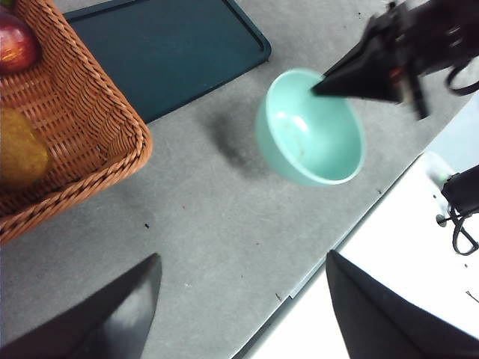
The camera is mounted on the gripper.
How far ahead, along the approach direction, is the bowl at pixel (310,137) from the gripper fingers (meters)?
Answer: Around 0.295 meters
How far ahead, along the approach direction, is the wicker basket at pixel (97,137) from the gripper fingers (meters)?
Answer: Around 0.232 meters
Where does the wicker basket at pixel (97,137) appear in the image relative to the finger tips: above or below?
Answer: Above
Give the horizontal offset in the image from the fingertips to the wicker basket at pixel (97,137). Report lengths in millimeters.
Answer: Left 150 millimeters
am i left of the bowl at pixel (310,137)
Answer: Yes
